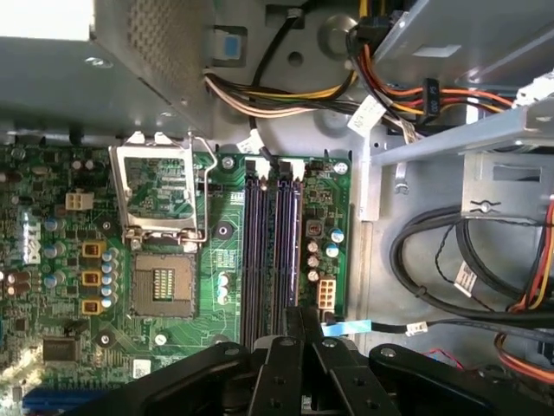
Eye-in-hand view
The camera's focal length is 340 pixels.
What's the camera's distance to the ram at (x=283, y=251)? About 8.5 inches.
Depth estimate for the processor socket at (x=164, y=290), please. About 8.6 inches.
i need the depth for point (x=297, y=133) About 8.9 inches.
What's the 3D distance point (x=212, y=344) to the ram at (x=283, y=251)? About 3.0 inches.
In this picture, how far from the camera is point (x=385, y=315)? About 9.5 inches.
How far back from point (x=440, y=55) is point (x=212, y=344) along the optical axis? About 2.3 inches.
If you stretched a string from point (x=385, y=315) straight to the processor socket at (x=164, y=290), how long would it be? About 6.0 inches.
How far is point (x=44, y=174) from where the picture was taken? About 8.4 inches.
